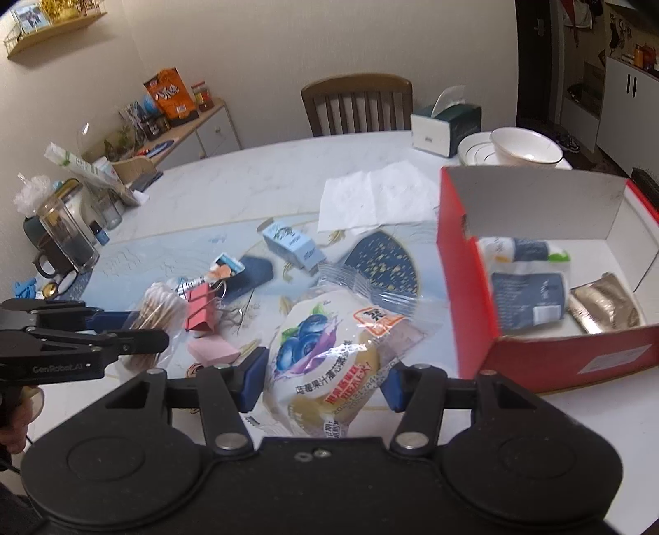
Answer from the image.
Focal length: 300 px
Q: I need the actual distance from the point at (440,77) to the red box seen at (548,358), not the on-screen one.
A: 124.6 cm
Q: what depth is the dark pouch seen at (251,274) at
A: 39.7 cm
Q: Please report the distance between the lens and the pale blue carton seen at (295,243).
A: 37.0 cm
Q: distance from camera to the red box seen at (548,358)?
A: 16.1 cm
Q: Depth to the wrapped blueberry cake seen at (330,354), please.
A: 11.5 cm
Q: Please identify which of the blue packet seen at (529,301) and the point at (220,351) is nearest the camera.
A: The blue packet seen at (529,301)
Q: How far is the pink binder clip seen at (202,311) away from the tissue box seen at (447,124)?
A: 48.2 cm
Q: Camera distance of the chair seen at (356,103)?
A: 111.9 cm
